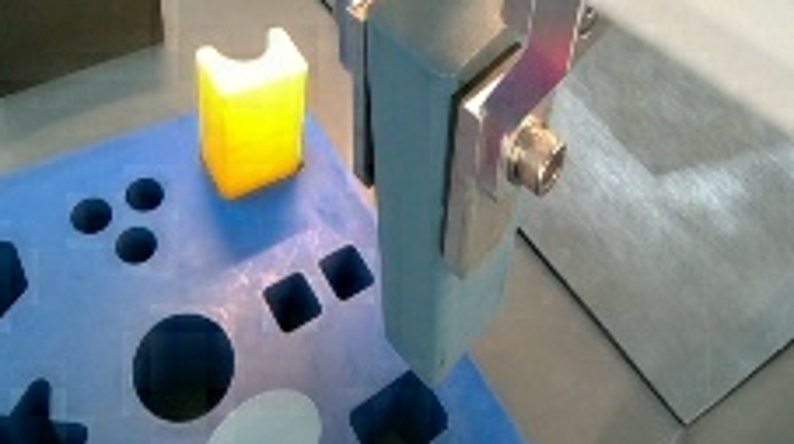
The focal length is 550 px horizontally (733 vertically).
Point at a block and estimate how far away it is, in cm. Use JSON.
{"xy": [250, 113], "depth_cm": 27.2}
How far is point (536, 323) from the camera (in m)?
0.367
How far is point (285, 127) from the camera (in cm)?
29.1
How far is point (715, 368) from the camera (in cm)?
34.6
